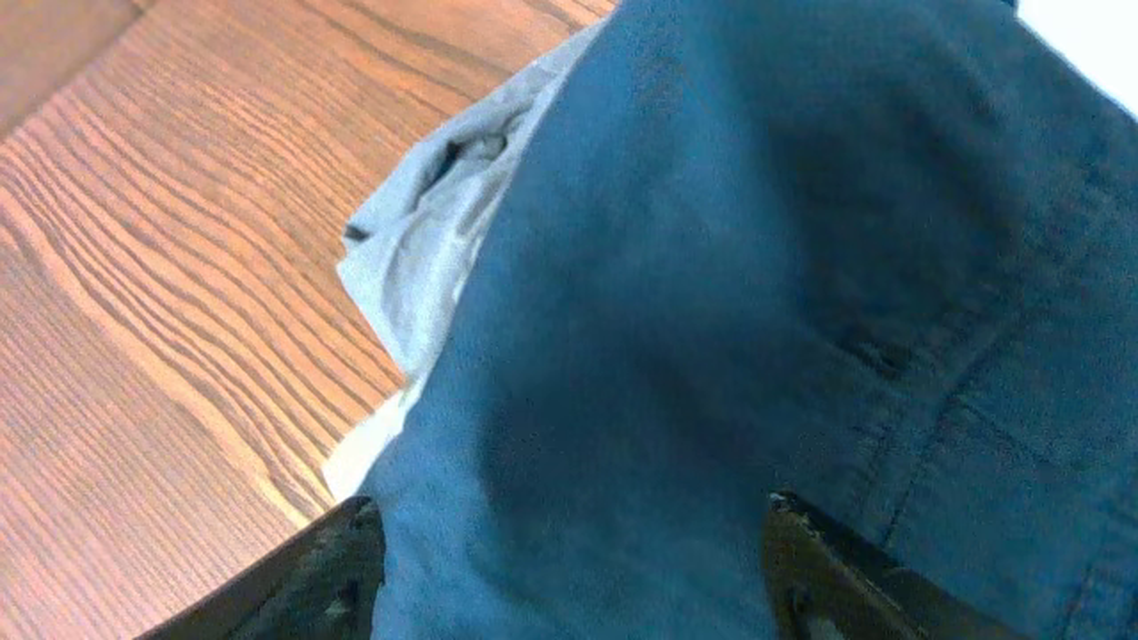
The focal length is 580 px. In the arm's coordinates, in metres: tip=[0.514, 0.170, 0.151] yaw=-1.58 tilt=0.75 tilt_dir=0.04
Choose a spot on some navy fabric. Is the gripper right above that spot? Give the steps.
Navy fabric: pixel (801, 299)
Spot straight below the gripper: (579, 513)
Offset right in the picture ≈ 0.068 m
Offset up in the picture ≈ 0.064 m
Picture right, in the arm's axes = (cos(yaw), sin(yaw)) = (cos(-1.58), sin(-1.58)) = (-0.009, -1.000)
Picture up, in the arm's axes = (-sin(yaw), cos(yaw)) = (1.000, -0.009)
Move = offset right * picture right + offset up * picture up = 0.068 * (-0.009, -1.000) + 0.064 * (1.000, -0.009) = (0.063, -0.069) m
Target = tip + move = (0.514, 0.170) + (0.063, -0.069) = (0.577, 0.101) m
Distance to move = sqrt(0.063^2 + (-0.069)^2) = 0.093 m
Lined up (within 0.02 m)? 0.093 >= 0.02, so no
